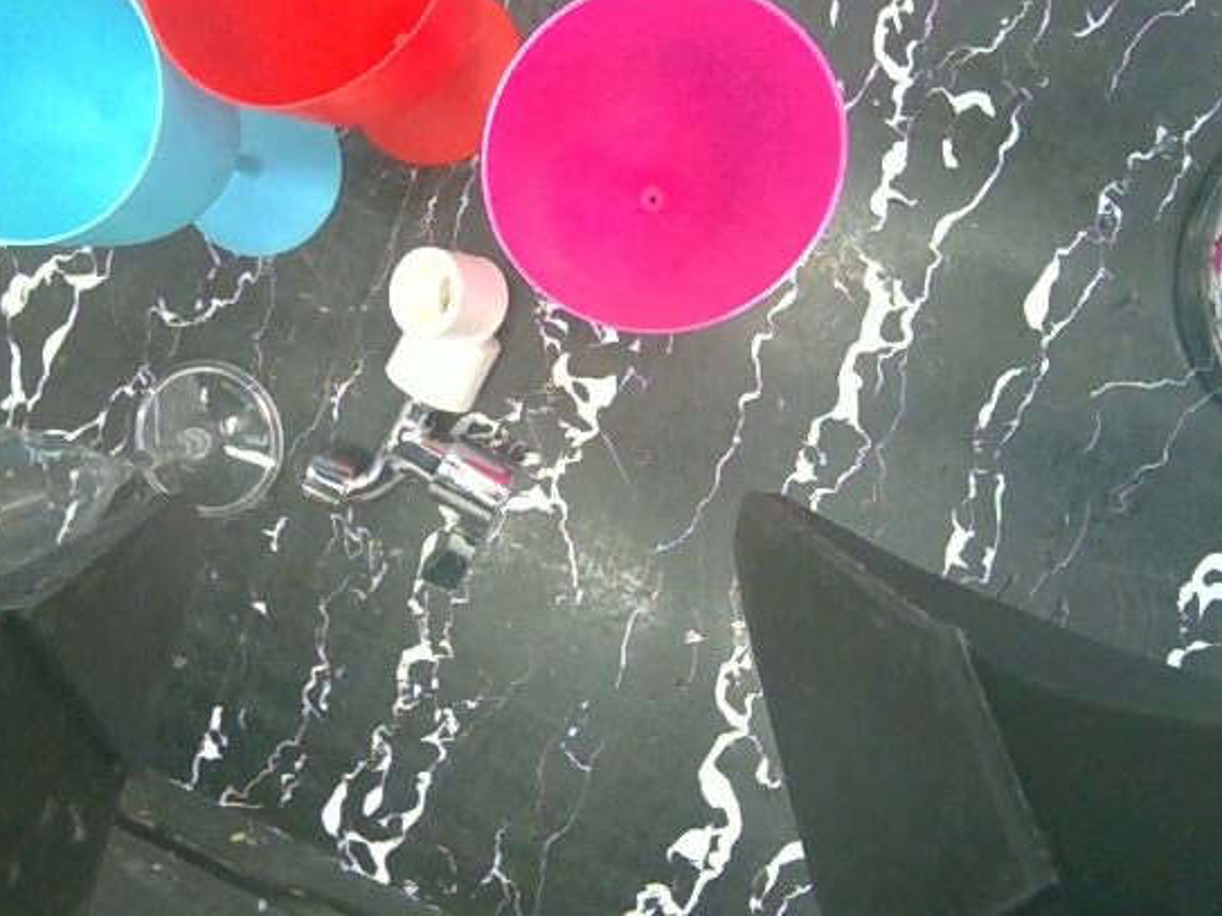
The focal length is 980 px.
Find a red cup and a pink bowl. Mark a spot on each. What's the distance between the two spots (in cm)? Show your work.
Red cup: pixel (325, 16), depth: about 30.7 cm
Pink bowl: pixel (662, 145), depth: about 31.1 cm
Difference in the image plane: about 11.4 cm
Depth difference = 31.1 - 30.7 = 0.4 cm
Distance = sqrt(difference in the image plane^2 + depth difference^2) = sqrt(11.4^2 + 0.4^2) = 11.4 cm
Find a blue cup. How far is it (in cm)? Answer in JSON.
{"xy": [59, 145], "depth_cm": 31.2}
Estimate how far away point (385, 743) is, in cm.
42.9
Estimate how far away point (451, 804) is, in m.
0.43
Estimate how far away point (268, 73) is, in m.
0.28
